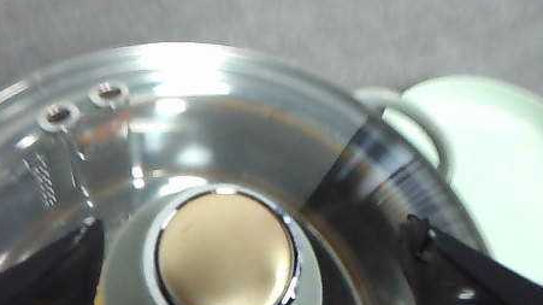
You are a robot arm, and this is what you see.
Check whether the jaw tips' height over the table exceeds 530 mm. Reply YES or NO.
NO

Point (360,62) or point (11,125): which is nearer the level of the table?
Point (360,62)

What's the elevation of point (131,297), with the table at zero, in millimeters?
Approx. 173 mm

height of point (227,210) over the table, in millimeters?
Approx. 193 mm

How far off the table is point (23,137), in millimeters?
Approx. 132 mm

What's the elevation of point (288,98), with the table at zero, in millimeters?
Approx. 128 mm

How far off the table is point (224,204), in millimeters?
Approx. 193 mm

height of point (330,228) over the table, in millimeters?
Approx. 76 mm

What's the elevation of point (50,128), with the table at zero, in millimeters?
Approx. 131 mm

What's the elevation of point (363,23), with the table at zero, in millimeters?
Approx. 0 mm

